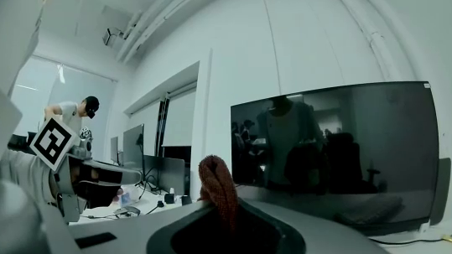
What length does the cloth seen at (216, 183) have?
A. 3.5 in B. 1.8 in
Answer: B. 1.8 in
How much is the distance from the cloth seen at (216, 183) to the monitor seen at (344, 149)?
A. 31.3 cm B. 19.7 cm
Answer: A. 31.3 cm
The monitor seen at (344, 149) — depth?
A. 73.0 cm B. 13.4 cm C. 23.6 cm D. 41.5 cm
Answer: C. 23.6 cm
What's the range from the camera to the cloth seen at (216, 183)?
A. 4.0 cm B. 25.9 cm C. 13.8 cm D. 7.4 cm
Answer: D. 7.4 cm
